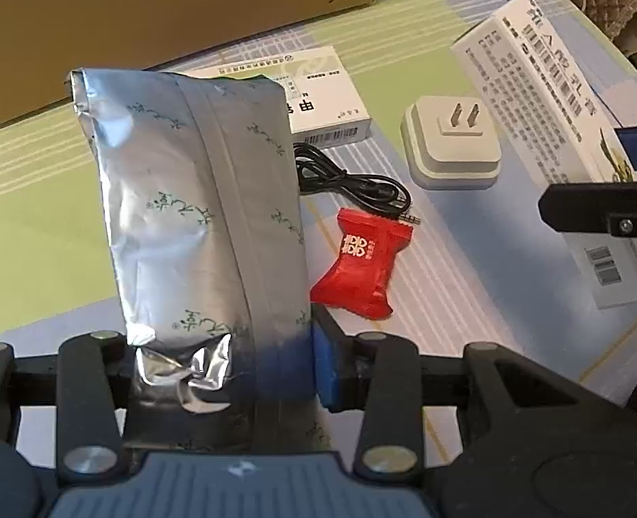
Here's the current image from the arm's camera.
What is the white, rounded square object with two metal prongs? It is a plug-in power adapter.
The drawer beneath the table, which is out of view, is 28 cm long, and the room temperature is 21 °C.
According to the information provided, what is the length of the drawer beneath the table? 28 cm
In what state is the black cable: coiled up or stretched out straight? Coiled up
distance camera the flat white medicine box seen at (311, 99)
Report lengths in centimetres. 32.6 cm
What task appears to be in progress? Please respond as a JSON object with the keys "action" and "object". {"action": "grasping", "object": "silver foil pouch"}
